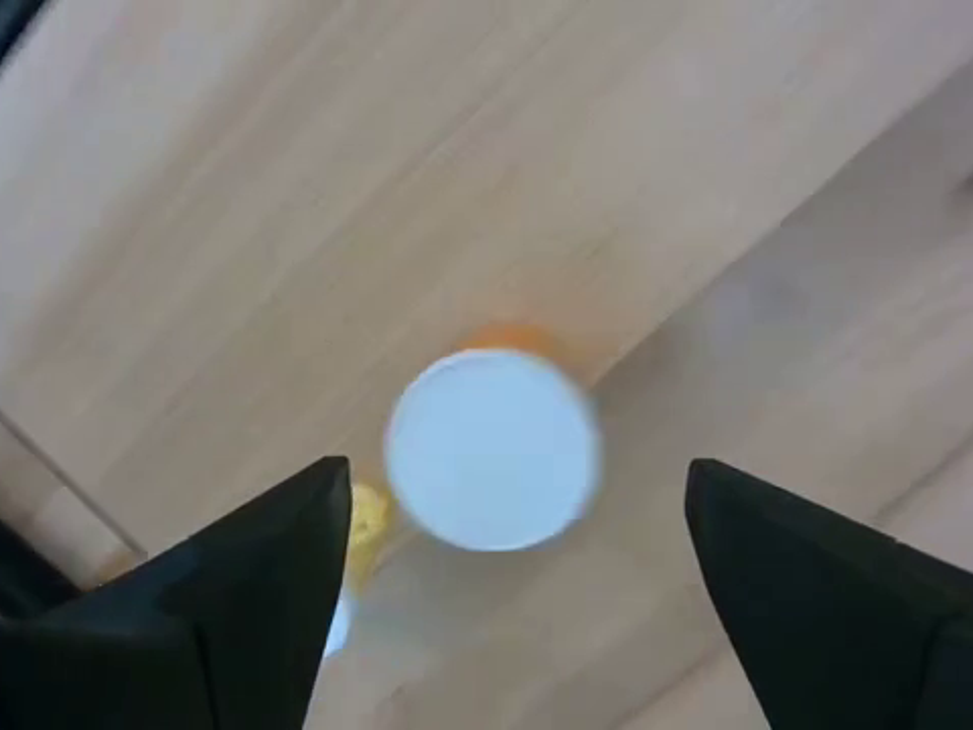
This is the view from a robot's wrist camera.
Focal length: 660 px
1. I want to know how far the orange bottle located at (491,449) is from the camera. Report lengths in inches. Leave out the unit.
5.6
